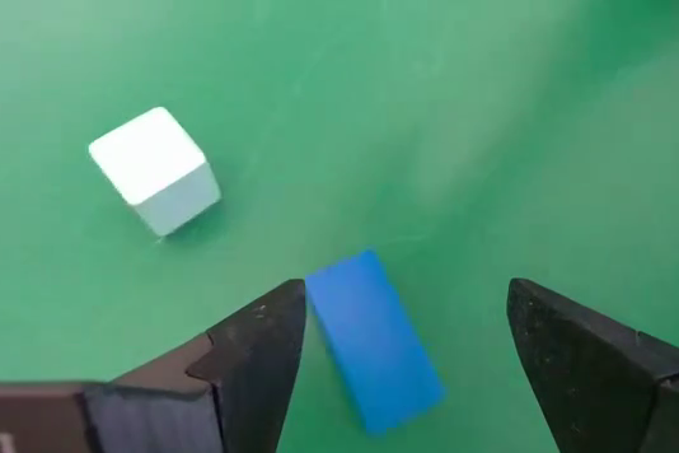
Determine if the pale mint cube seen at (154, 171) sits right or left of the small blue rectangular block seen at (373, 337) in the picture. -> left
Is the small blue rectangular block seen at (373, 337) less broad than 7.3 cm? -> yes
To reach the pale mint cube seen at (154, 171), which vertical direction in the picture must the small blue rectangular block seen at (373, 337) travel? -> up
